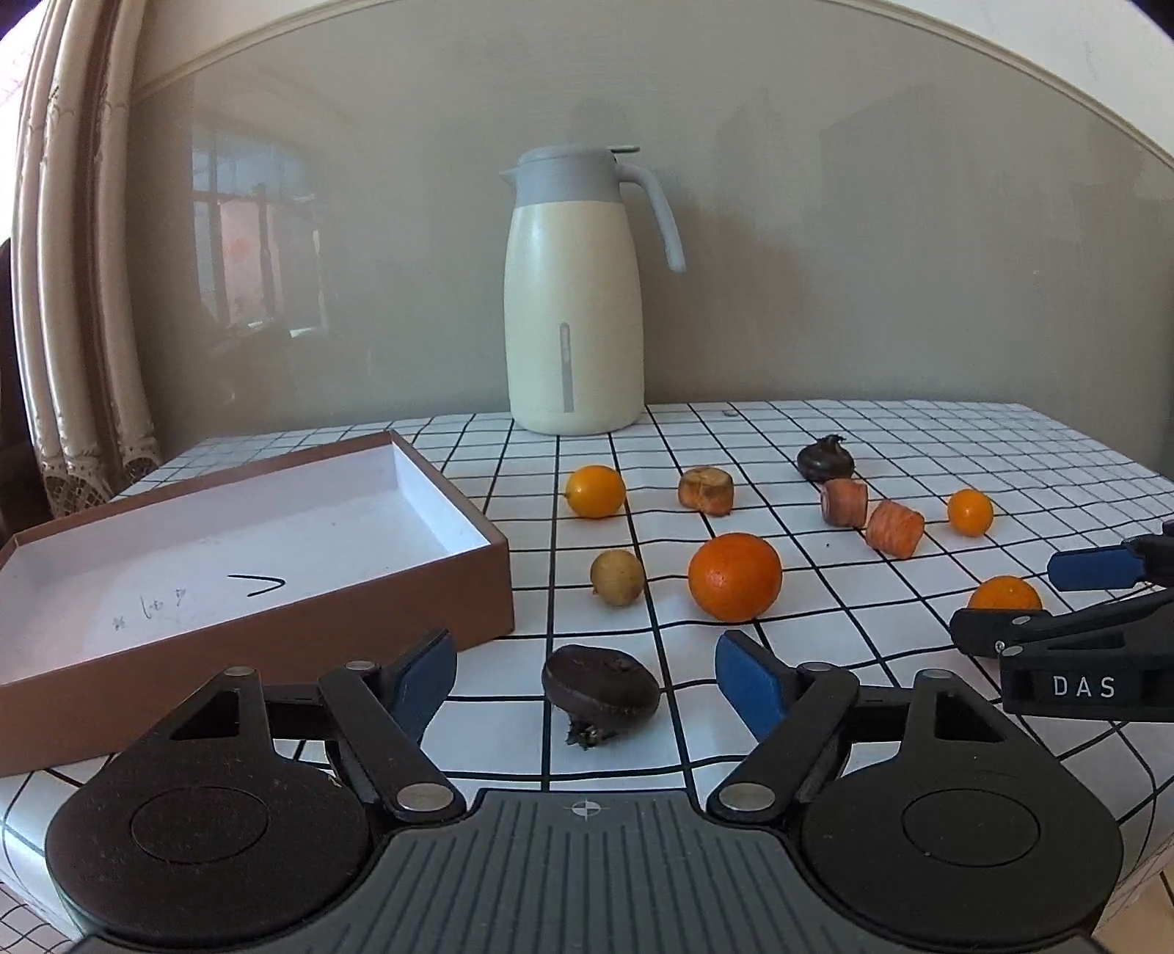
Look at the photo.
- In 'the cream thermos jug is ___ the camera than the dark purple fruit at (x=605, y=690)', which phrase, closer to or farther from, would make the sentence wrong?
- closer to
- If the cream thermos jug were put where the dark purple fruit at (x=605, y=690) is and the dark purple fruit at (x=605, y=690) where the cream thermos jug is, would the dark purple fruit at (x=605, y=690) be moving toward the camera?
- no
